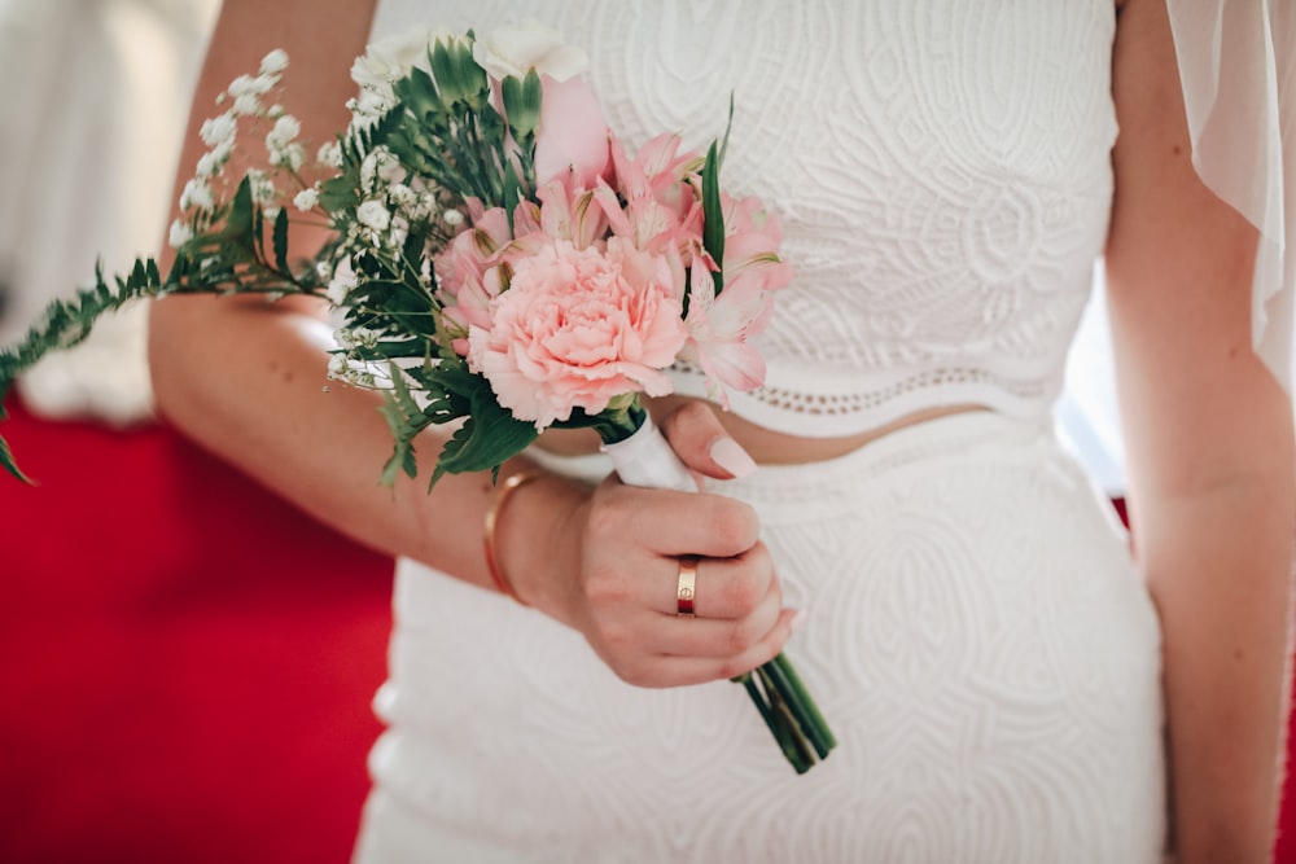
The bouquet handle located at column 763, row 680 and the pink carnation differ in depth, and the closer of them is the pink carnation.
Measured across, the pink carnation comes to 7.0 cm.
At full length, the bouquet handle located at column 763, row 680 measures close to 16.4 cm.
